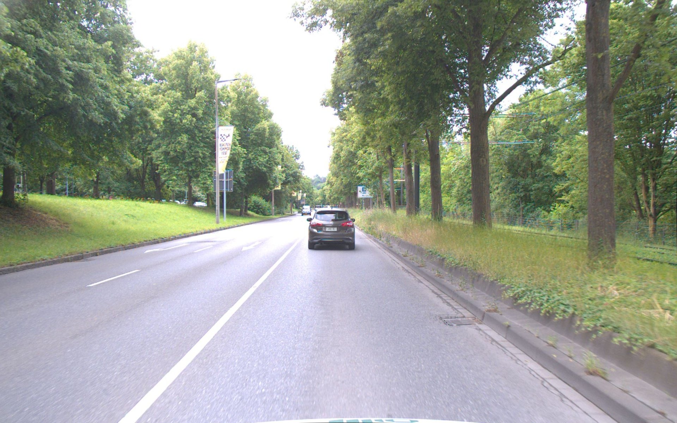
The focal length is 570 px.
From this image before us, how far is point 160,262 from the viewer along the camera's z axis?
16.5m

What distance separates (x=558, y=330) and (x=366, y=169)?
147 ft

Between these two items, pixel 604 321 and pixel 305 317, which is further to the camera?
pixel 305 317

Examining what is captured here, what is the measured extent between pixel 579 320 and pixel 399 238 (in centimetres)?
1610

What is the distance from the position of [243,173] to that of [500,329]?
203ft

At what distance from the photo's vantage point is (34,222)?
25.0 metres

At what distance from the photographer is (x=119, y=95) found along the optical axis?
86.3ft

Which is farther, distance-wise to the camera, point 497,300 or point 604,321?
point 497,300

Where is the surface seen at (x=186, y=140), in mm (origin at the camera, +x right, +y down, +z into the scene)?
(-15396, -6304, 55687)

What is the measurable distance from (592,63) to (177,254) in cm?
1422

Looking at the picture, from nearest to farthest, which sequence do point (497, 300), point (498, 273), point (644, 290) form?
point (644, 290), point (497, 300), point (498, 273)

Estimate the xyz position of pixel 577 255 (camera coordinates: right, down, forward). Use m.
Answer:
(3.72, 0.72, 9.07)

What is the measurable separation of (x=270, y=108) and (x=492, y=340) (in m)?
66.0

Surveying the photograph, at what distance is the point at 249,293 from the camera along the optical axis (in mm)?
10264

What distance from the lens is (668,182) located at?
31.4 meters

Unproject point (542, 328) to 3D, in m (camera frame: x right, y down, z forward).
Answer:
(2.33, 1.34, 6.67)

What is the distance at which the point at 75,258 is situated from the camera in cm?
1776

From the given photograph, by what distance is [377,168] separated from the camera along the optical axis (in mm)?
48850

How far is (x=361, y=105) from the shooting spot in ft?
76.6

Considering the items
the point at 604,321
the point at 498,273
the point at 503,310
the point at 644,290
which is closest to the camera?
the point at 604,321

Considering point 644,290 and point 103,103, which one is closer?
point 644,290

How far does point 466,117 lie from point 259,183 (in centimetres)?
5480

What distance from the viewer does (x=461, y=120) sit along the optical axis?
19.6 metres
